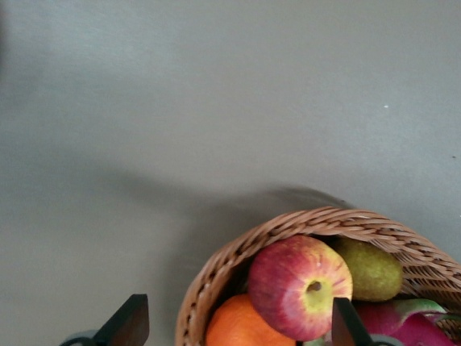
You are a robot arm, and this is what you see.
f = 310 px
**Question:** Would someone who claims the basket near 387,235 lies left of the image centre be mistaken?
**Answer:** yes

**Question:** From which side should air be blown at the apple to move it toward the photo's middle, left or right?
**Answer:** right

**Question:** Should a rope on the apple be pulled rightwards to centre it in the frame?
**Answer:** no

